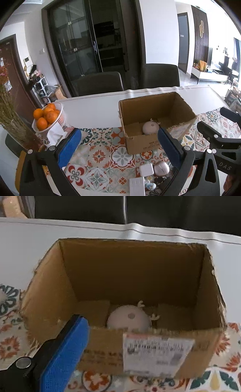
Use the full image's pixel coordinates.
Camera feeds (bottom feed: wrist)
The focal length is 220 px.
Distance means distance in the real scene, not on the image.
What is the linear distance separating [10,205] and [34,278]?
1.691m

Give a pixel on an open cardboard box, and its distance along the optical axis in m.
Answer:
(46,279), 0.313 m

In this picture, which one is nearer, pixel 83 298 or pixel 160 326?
pixel 160 326

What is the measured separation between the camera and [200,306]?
328 millimetres

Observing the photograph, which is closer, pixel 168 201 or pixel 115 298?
pixel 115 298

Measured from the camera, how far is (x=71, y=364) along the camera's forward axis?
0.100m

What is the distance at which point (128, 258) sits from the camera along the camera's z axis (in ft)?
1.094

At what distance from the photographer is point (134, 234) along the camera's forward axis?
58.6 centimetres

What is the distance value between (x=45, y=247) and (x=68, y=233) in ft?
0.271

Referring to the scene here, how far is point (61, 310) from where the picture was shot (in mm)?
366

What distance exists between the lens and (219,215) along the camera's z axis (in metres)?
0.668

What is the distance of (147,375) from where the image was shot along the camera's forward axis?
315 millimetres

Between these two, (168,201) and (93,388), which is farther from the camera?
(168,201)

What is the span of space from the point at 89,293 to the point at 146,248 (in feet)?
0.501

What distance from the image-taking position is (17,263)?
55.7 centimetres

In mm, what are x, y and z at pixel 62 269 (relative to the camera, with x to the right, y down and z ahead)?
(-98, -37, 362)

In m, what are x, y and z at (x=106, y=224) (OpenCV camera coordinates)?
(-0.045, -0.201, 0.637)

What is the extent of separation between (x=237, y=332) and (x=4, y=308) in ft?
1.568
